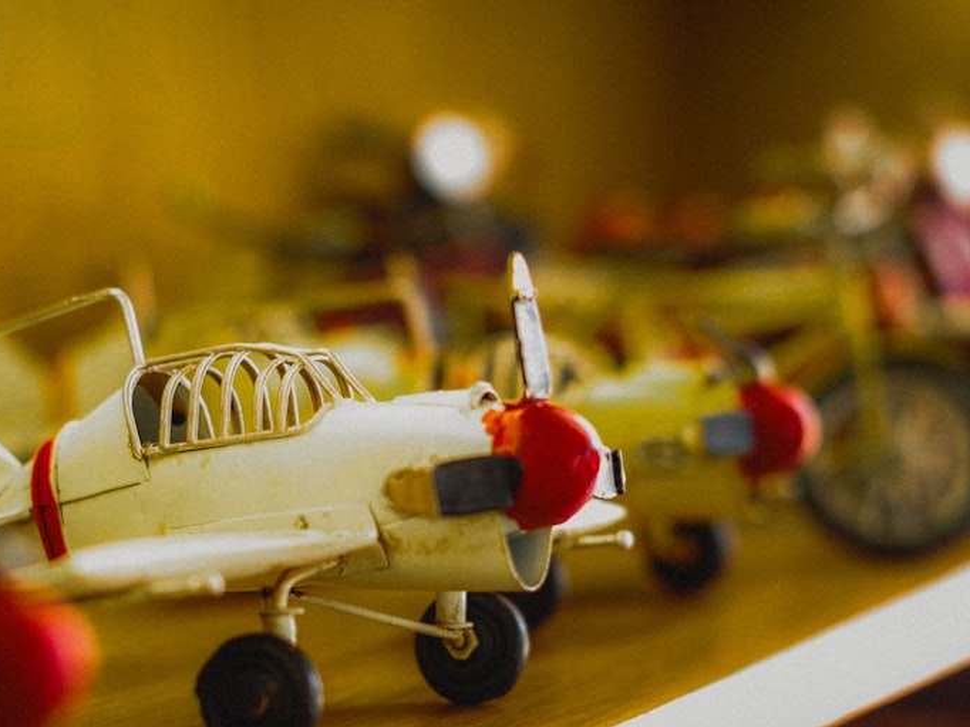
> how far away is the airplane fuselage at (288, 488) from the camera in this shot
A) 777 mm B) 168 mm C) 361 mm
C)
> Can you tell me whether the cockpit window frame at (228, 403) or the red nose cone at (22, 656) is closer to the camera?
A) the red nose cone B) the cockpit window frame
A)
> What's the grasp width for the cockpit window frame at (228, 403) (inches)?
0.7 in
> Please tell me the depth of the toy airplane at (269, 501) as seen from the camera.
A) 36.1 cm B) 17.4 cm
A)
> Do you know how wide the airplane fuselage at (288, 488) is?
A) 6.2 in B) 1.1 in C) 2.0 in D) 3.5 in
B)
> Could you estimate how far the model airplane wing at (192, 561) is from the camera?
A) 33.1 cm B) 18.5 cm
A)
